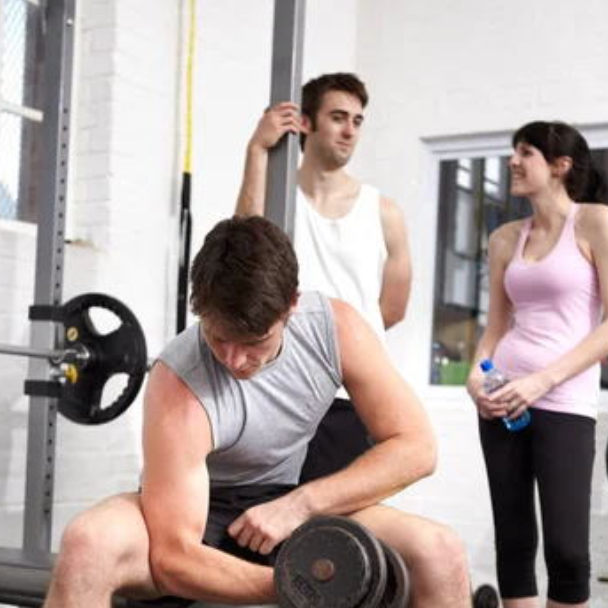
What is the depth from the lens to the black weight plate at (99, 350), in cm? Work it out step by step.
Opposite edges: (98, 293), (98, 425)
True size across the view ≈ 32.6 cm
Apparent size = 425 - 293 = 132 px
Focal length ≈ 1190 px
Distance = focal length * true size / apparent size = 1190 * 32.6 / 132 = 293.9 cm
